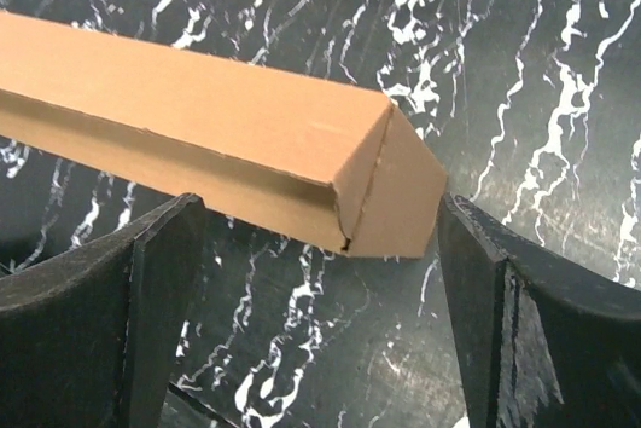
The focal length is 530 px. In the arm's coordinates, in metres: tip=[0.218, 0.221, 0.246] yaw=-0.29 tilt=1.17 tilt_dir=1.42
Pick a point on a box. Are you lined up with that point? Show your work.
Box: at (299, 152)
Spot straight below the gripper: (414, 245)
Gap right in the image ~ -0.016 m
Gap up in the image ~ 0.023 m
Image right, in the arm's axes = (cos(yaw), sin(yaw)) = (cos(-0.29), sin(-0.29)) = (0.958, -0.286)
Image up, in the arm's axes = (-sin(yaw), cos(yaw)) = (0.286, 0.958)
Move = gap right * image right + gap up * image up = -0.016 * (0.958, -0.286) + 0.023 * (0.286, 0.958) = (-0.009, 0.027) m
Goal = tip + move = (0.218, 0.221) + (-0.009, 0.027) = (0.209, 0.248) m
Length of the move = sqrt((-0.009)**2 + 0.027**2) = 0.028 m
Lined up (within 0.02 m)? 0.028 >= 0.02, so no
